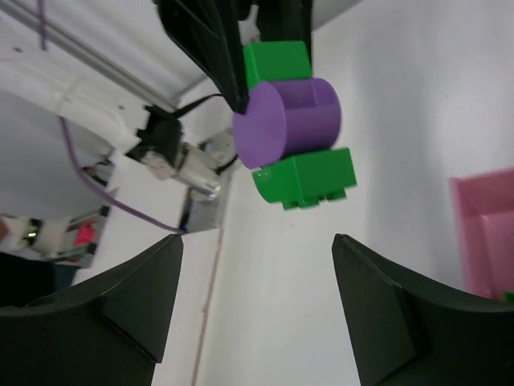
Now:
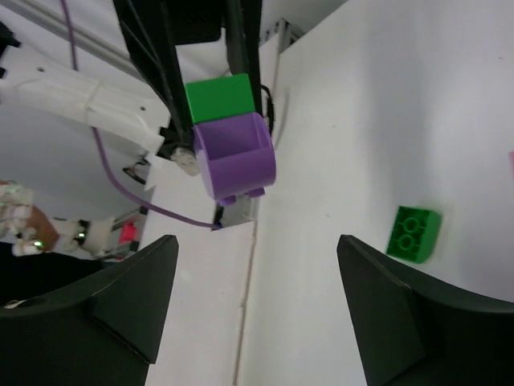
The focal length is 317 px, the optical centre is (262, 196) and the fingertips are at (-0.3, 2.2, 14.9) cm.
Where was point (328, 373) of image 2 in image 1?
[286, 374]
